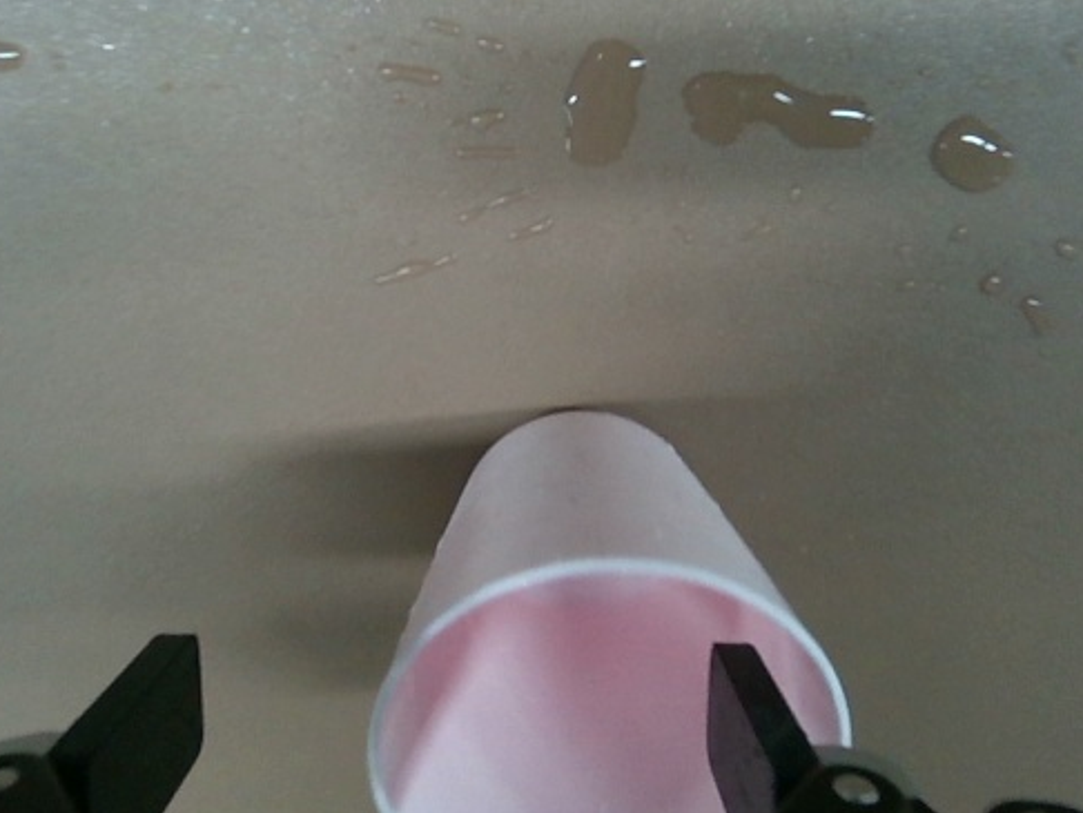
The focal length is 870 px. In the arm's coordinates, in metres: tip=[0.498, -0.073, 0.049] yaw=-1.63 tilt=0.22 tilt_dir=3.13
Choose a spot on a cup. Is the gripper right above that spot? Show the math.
Cup: pixel (540, 709)
Going straight down, the gripper lands at: (460, 631)
Offset right in the image ~ 0.017 m
Offset up in the image ~ -0.021 m
Image right, in the arm's axes = (cos(yaw), sin(yaw)) = (cos(-1.63), sin(-1.63)) = (-0.059, -0.998)
Image up, in the arm's axes = (-sin(yaw), cos(yaw)) = (0.998, -0.059)
Move = offset right * image right + offset up * image up = 0.017 * (-0.059, -0.998) + (-0.021) * (0.998, -0.059) = (-0.022, -0.016) m
Goal = tip + move = (0.498, -0.073) + (-0.022, -0.016) = (0.476, -0.089) m
Length of the move = sqrt((-0.022)**2 + (-0.016)**2) = 0.027 m
Lined up (within 0.02 m)? 0.027 >= 0.02, so no
